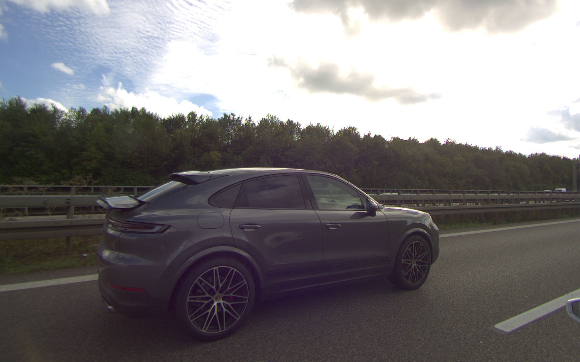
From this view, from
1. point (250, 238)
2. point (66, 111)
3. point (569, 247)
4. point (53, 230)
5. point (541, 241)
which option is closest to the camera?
point (53, 230)

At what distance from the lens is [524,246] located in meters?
7.29

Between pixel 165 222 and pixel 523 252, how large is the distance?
7.56m

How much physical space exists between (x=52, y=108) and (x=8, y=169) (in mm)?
18580

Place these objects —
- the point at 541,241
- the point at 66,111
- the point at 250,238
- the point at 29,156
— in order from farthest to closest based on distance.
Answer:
the point at 66,111 > the point at 29,156 > the point at 541,241 > the point at 250,238

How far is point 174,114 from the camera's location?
67963 millimetres

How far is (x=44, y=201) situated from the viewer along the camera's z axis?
2012 centimetres

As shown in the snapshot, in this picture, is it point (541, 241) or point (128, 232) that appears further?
point (541, 241)

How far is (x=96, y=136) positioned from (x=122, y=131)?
4.33m

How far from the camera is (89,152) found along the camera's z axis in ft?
166

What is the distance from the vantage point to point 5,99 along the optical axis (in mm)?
57209

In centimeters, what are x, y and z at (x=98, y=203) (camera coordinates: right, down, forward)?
(-161, 16, 247)

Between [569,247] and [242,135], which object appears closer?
[569,247]

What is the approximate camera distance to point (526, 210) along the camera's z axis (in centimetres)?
1443

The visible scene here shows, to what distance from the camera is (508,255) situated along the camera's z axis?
6.39m

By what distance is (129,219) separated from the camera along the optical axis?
2415mm

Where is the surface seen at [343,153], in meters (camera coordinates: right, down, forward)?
(12.80, -7.10, 74.38)

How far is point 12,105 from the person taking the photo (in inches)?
2179

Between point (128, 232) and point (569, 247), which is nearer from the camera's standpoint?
point (128, 232)

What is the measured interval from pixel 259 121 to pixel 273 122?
8726 mm

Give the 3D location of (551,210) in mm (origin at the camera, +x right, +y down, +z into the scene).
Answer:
(14894, 1528, 17079)

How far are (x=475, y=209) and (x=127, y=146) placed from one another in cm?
5430

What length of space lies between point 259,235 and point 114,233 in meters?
1.29
